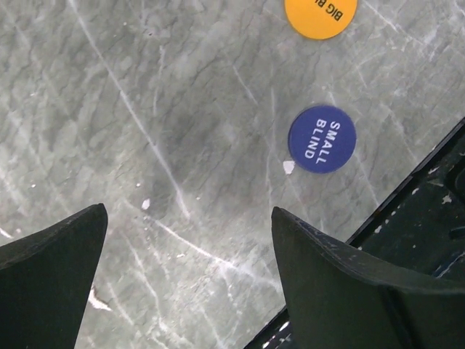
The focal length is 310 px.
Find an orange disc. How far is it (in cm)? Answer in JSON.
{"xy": [320, 14], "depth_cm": 20.5}
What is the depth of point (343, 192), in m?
0.23
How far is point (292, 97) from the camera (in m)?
0.22
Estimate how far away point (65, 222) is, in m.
0.12
